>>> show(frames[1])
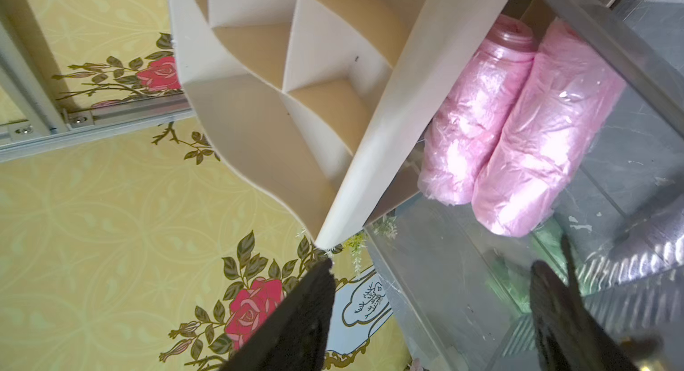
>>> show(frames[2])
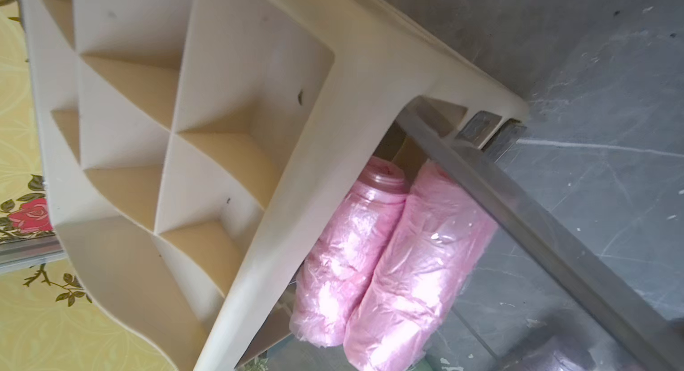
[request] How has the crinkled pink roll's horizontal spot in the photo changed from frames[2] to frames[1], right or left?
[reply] right
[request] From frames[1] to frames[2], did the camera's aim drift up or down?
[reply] up
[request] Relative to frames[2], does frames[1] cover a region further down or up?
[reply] down
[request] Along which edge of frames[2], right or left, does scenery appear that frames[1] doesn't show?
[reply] right
